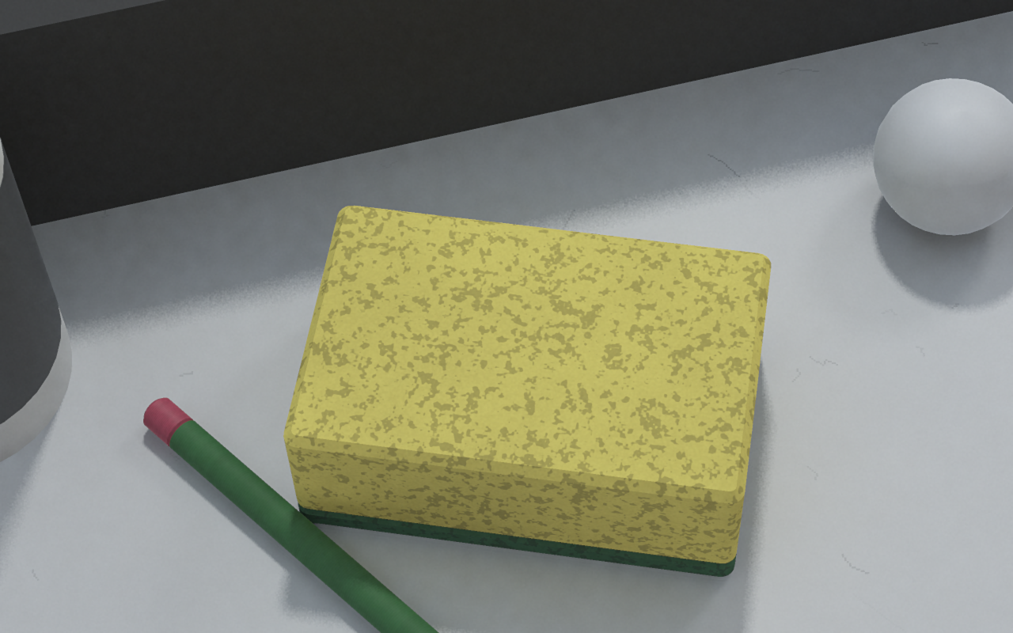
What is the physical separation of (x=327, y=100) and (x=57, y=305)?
0.087m

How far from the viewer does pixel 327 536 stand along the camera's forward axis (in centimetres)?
53.0

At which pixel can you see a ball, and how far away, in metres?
[947,157], 0.550 metres

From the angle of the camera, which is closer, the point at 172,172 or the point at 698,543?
the point at 698,543

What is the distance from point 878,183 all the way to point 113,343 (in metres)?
0.199

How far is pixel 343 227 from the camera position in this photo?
21.18 inches

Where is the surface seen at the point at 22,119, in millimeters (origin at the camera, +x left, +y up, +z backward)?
(120, 49, -554)

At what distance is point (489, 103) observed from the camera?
23.45 inches

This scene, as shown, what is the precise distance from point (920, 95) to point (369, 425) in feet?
0.543

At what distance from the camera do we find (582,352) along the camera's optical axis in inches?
20.35

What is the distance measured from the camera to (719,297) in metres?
0.524

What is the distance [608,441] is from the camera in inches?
19.83

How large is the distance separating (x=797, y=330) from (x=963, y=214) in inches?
1.99

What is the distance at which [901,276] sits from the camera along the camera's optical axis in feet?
1.882

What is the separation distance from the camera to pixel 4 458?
55.0 cm

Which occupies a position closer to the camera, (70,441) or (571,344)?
(571,344)

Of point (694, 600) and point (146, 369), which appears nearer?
point (694, 600)

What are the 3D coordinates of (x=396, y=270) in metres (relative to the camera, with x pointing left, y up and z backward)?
(0.026, 0.011, -0.531)
